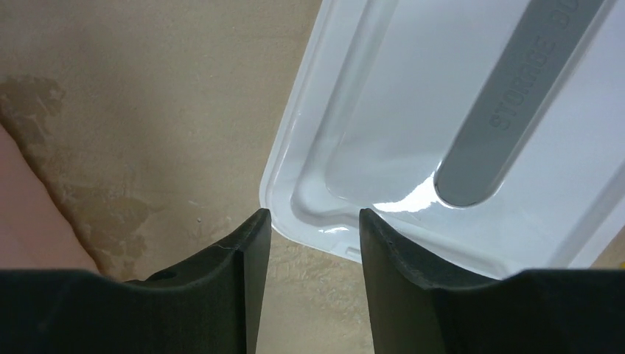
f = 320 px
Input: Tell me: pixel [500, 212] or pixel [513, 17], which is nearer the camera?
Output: pixel [513, 17]
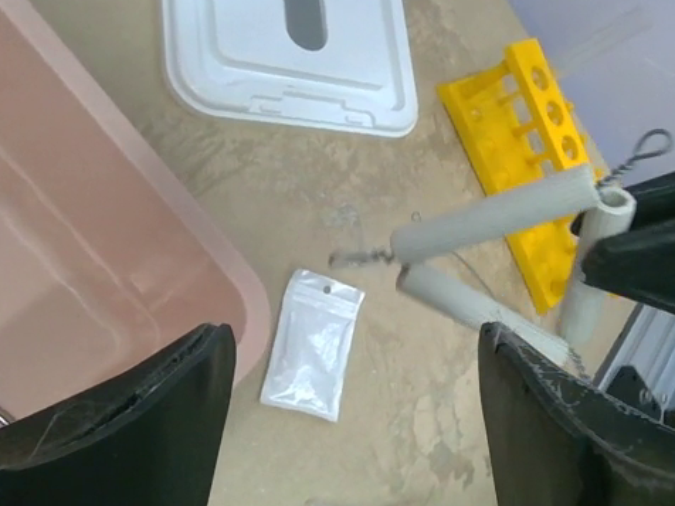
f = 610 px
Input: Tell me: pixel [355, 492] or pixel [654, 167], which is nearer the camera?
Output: pixel [355, 492]
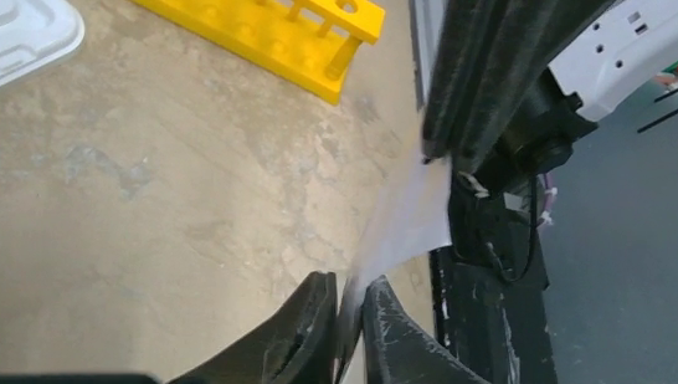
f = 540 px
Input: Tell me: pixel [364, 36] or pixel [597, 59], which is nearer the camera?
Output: pixel [597, 59]
